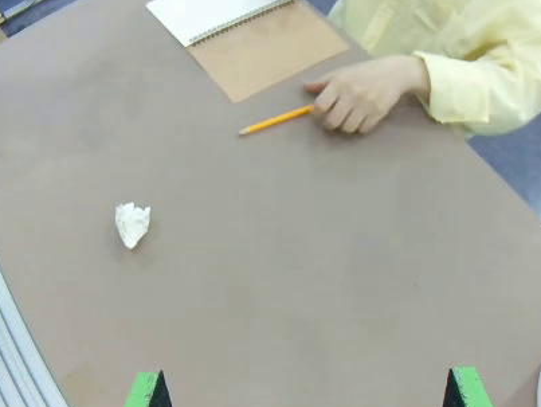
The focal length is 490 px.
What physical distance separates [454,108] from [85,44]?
56.8cm

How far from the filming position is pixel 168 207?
58.0 cm

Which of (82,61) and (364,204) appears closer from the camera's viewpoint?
(364,204)

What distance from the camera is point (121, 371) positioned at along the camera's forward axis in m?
0.48

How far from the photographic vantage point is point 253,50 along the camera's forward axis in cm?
70.9

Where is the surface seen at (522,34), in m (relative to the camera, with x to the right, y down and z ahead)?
(0.353, -0.250, 0.604)

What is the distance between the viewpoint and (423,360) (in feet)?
1.61

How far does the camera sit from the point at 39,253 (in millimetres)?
549

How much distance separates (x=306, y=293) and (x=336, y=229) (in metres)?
0.09

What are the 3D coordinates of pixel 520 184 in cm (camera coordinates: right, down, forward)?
(94.5, -8.6, 168.7)

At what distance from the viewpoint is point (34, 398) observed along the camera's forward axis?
1.948 ft

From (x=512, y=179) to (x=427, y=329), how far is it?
1.42 metres

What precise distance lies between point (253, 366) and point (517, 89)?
1.688 ft

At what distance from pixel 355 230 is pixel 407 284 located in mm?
89

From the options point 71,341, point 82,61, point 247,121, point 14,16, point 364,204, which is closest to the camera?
point 71,341

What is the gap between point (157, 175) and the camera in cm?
60.2

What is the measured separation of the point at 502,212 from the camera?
0.58 metres

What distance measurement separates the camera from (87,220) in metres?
0.57

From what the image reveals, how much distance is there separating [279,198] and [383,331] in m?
0.20

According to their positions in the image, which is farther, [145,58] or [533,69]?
[145,58]

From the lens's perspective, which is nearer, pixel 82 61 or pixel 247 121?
pixel 247 121

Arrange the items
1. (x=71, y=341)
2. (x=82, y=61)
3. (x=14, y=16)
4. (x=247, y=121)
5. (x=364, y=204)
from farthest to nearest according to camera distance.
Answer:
(x=14, y=16)
(x=82, y=61)
(x=247, y=121)
(x=364, y=204)
(x=71, y=341)

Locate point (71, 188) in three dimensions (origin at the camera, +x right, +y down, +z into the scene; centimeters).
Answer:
(-25.5, -2.2, 59.2)
